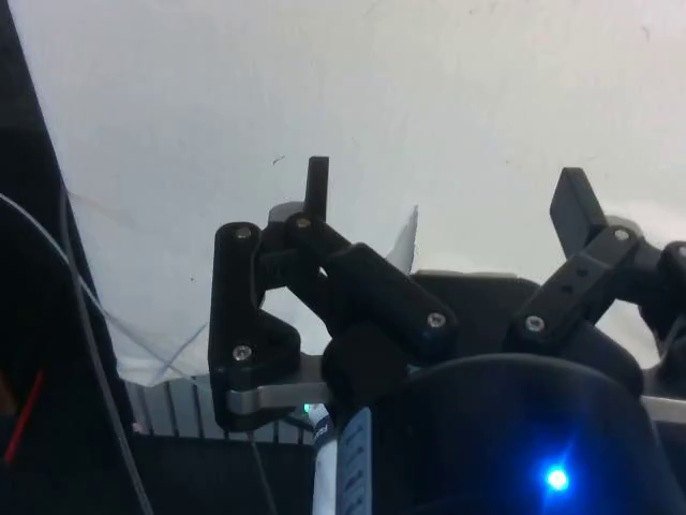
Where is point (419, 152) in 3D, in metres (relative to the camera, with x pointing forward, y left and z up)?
(0.635, -0.073, 0.113)

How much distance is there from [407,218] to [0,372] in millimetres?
1290

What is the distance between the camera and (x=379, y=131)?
620mm

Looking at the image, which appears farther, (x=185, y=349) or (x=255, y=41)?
(x=185, y=349)

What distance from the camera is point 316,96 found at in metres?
0.596

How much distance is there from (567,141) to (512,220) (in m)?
0.106

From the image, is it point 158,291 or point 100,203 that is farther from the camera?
point 158,291

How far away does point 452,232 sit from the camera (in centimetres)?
70.8

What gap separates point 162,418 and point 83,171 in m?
0.481

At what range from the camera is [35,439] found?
163.0cm

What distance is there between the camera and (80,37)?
56.7 cm

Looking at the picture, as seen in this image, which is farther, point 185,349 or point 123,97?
point 185,349

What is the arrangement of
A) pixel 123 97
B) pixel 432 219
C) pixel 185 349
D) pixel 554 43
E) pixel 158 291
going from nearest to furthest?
pixel 554 43 → pixel 123 97 → pixel 432 219 → pixel 158 291 → pixel 185 349

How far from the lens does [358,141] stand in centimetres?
62.9

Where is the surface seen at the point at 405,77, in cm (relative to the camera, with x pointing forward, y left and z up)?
(57.8, -5.4, 16.9)

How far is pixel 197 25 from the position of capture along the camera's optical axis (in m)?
0.554

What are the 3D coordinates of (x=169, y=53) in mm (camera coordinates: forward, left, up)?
(574, 153, 188)

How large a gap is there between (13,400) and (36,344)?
146 mm

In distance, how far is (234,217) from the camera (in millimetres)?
707

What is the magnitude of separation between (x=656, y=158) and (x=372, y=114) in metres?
0.275

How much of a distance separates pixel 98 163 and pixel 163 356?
321 millimetres

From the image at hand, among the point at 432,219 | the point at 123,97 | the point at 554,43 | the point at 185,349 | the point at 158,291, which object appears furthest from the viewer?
the point at 185,349

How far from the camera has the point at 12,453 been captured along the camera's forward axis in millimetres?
1605
